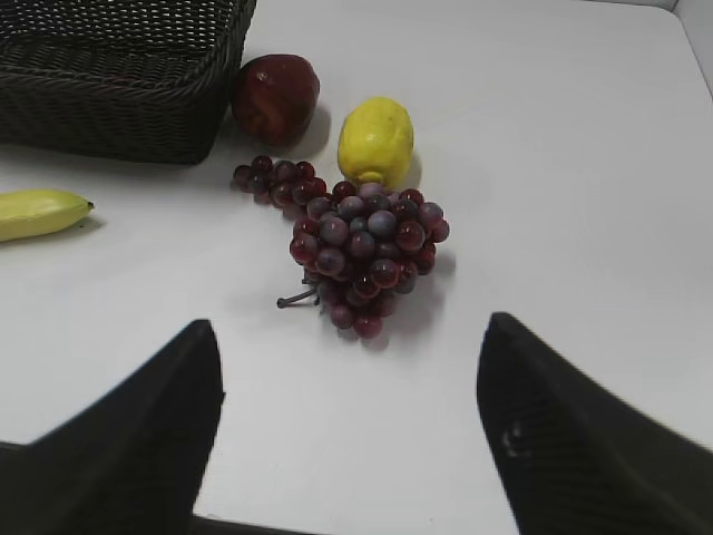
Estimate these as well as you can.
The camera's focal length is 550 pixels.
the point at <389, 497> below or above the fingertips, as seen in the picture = below
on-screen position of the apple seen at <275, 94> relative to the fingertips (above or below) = above
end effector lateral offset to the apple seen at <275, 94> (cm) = left by 5.6
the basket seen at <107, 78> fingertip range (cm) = 34.7
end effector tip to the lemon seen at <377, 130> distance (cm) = 31.8
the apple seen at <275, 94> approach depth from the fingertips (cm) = 35.5
